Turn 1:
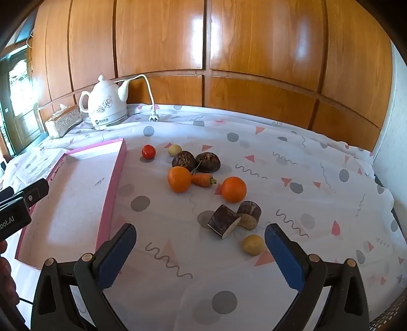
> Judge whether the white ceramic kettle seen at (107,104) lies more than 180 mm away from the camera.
yes
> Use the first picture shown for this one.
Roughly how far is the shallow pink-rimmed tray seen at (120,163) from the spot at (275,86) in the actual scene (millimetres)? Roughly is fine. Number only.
481
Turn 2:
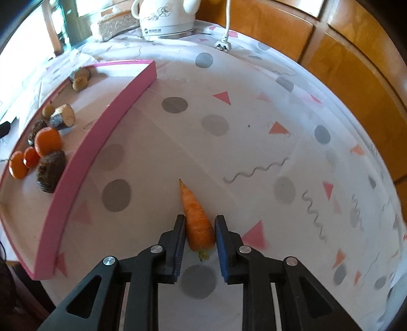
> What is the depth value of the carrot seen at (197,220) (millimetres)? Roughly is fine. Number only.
111
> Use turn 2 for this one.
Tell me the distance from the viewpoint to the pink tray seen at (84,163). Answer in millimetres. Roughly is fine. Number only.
122
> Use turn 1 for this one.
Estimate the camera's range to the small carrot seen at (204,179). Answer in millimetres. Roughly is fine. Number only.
248
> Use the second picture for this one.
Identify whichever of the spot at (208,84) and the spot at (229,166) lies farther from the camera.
spot at (208,84)
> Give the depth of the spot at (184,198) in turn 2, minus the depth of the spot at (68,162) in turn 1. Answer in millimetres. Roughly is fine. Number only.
-173
